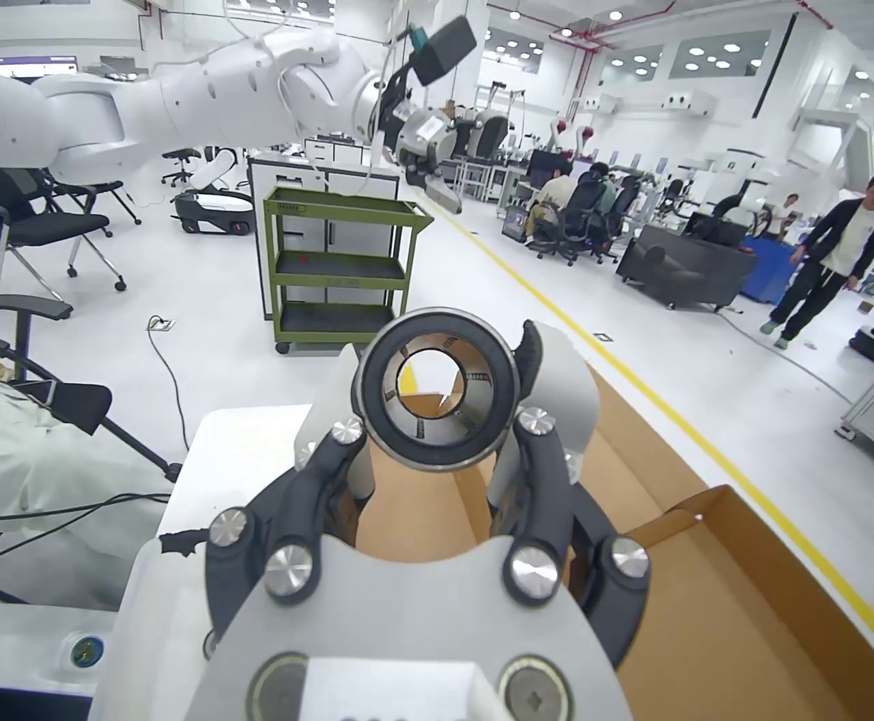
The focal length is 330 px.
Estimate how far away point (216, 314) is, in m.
1.816
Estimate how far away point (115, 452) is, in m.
0.598
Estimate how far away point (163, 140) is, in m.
0.388
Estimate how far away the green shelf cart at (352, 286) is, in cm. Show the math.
True span ≈ 67.8 cm
Edges: (347, 196), (356, 342)
Apparent span = √((356 − 347)² + (342 − 196)²) = 146 px
Depth = focal length × true span ÷ apparent span = 330 × 67.8 ÷ 146 = 153.2 cm
